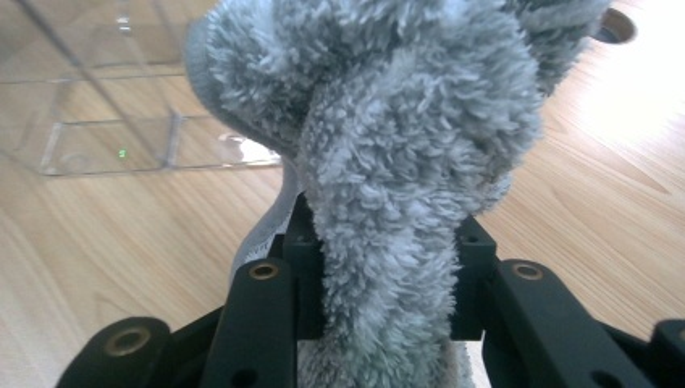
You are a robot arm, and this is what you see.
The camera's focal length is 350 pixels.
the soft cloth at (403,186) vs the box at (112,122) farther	the box
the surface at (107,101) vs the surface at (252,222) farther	the surface at (107,101)
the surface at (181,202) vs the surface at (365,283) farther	the surface at (181,202)
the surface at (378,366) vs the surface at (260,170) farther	the surface at (260,170)
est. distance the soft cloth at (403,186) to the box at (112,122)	9.9 inches
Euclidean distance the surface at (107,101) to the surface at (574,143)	13.1 inches
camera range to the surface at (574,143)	9.6 inches
